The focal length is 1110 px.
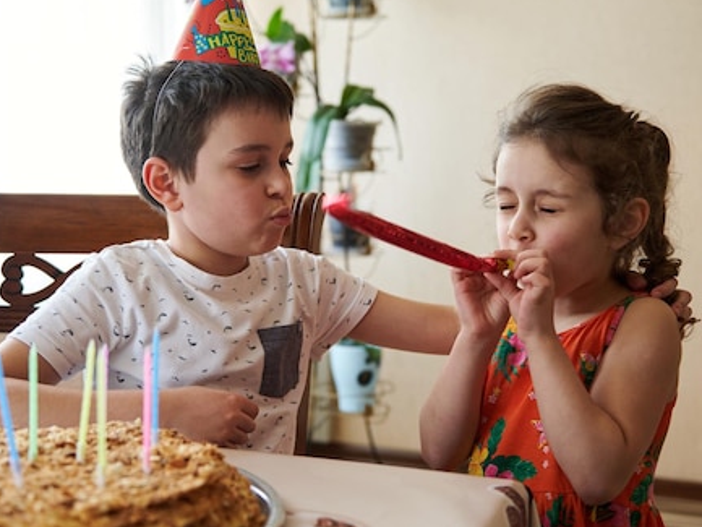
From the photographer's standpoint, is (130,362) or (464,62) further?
(464,62)

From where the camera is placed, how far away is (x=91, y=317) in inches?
50.7

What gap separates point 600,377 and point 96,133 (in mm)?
1663

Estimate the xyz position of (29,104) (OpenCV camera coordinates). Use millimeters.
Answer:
(-695, -344, 2377)

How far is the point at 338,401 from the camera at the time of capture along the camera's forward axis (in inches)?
128

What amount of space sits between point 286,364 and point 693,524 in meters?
1.96

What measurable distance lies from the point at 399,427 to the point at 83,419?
270 cm

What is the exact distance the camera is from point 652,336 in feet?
3.93

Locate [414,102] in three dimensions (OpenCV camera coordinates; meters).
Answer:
(0.19, -0.48, 3.30)

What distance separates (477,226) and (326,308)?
1.85 m

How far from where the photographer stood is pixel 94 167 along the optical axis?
101 inches

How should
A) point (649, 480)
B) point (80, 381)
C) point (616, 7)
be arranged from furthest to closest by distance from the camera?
1. point (616, 7)
2. point (80, 381)
3. point (649, 480)

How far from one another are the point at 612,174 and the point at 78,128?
62.1 inches

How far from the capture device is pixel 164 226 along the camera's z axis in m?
1.47

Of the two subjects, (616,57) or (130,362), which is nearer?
(130,362)

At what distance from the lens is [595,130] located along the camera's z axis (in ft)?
4.11

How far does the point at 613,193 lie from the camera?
1250 mm

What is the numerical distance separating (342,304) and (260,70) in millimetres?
326

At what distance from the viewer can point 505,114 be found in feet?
4.37

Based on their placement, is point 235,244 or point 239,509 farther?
point 235,244

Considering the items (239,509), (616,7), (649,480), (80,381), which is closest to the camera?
(239,509)

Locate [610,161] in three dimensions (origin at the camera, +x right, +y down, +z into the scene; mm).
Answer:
(291, -115, 1246)

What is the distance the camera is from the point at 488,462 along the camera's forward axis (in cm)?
126
